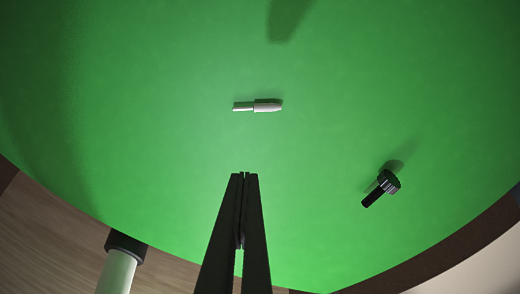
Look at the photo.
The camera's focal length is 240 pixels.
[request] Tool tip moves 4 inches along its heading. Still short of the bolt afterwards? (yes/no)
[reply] no
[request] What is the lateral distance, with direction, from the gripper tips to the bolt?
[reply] right 5.5 inches
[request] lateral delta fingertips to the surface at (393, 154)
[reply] right 6.0 inches
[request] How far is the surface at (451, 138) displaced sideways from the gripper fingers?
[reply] right 9.0 inches
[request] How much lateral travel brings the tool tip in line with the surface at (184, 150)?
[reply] left 2.7 inches
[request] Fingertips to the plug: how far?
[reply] approx. 3.2 inches
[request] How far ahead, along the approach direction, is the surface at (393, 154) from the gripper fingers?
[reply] approx. 3.6 inches
